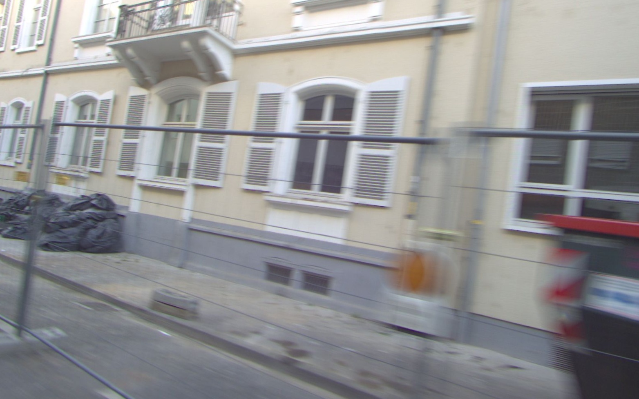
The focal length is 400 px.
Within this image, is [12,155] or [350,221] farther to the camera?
[12,155]

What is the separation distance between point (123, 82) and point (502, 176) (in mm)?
9766

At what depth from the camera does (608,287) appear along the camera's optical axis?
2.46m

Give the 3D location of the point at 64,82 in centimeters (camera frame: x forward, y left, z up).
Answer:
(1240, 790, 348)

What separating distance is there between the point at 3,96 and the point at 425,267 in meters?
16.1

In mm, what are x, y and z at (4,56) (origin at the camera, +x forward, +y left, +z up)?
(14750, 11625, 5061)

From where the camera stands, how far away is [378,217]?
6.91 meters

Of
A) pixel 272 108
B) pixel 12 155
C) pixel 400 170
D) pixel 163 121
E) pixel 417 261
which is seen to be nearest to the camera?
pixel 417 261

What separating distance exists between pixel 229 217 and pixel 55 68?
28.3 feet

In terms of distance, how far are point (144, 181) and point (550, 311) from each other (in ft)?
28.6

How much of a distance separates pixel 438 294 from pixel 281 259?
2938 mm

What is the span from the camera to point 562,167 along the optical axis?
1129 cm

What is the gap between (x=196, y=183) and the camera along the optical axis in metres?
8.93

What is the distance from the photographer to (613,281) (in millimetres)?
2448

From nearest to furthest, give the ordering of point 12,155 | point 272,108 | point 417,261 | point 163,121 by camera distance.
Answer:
point 417,261 < point 272,108 < point 163,121 < point 12,155

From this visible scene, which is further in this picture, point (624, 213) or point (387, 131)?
point (624, 213)

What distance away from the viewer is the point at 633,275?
2333 mm

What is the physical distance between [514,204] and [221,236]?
556 centimetres

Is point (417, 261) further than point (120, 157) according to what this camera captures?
No

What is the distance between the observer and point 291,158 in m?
8.14

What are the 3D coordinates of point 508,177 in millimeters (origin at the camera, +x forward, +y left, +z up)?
(6172, -2863, 326)

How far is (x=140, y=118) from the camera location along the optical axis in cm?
1018

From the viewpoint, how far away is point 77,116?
1221 cm
